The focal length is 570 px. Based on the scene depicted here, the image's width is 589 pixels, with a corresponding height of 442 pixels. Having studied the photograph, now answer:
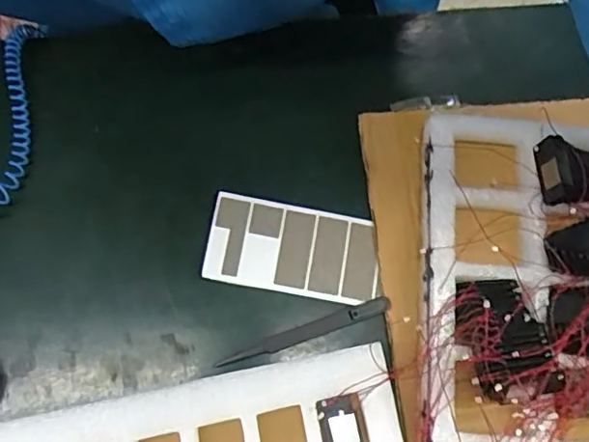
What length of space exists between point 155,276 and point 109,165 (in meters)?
0.083

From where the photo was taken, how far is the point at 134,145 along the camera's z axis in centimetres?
39.1

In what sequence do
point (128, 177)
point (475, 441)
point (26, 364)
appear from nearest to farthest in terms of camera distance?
point (475, 441), point (26, 364), point (128, 177)

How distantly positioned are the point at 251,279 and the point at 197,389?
0.074m

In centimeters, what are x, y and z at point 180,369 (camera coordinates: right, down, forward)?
(-7.0, 9.1, 35.3)

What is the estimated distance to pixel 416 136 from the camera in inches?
15.49

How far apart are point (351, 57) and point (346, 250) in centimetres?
14.4

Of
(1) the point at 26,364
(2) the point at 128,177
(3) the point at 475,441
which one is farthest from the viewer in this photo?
(2) the point at 128,177

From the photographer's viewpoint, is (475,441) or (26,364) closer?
(475,441)

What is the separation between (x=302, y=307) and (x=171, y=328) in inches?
3.28

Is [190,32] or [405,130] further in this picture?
[405,130]

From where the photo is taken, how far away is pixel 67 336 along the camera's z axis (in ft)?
1.172

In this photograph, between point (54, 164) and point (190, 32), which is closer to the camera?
point (190, 32)

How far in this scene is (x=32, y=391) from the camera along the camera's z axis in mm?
344

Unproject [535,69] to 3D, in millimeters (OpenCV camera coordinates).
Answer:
(173, -109, 412)

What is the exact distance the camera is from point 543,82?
0.410 m

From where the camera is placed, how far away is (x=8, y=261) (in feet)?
1.205

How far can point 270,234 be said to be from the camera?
37.2cm

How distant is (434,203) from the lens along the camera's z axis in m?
0.357

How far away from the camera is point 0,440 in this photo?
315mm

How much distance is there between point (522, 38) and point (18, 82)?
0.353m

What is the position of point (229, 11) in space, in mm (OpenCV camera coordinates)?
(-38, -122, 333)

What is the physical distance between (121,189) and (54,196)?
0.043 meters
